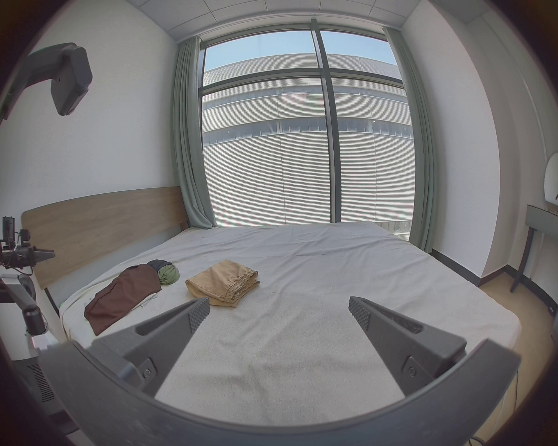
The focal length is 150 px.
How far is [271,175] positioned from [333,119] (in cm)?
84.0

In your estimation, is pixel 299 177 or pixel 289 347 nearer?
pixel 289 347

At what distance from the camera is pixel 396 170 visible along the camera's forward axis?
127.8cm

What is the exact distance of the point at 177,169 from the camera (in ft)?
4.47

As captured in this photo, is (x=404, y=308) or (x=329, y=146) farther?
(x=329, y=146)

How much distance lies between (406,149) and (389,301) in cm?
166.4

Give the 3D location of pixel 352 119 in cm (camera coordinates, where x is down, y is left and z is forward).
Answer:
(-105.2, -75.0, 124.6)

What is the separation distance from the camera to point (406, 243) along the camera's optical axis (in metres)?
0.81

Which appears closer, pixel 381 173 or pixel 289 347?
pixel 289 347

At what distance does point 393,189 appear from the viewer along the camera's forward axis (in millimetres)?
1323

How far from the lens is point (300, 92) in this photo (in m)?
1.31

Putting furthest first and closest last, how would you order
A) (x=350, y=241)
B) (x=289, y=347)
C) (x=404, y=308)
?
(x=350, y=241) → (x=404, y=308) → (x=289, y=347)

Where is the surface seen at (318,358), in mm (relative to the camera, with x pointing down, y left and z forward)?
(311, -93, 268)

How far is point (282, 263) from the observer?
738 millimetres

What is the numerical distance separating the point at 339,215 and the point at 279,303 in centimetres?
120.4

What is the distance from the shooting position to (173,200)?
1.35 meters

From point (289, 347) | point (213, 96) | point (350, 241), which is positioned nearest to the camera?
point (289, 347)

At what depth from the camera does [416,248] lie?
28.70 inches

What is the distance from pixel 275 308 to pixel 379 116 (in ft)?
6.32

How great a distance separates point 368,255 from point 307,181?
1.00 meters

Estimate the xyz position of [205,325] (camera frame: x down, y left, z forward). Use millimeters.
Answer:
(312, 224, 382)

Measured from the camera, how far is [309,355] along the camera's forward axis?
28.0 cm

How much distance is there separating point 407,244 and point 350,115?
4.332 ft
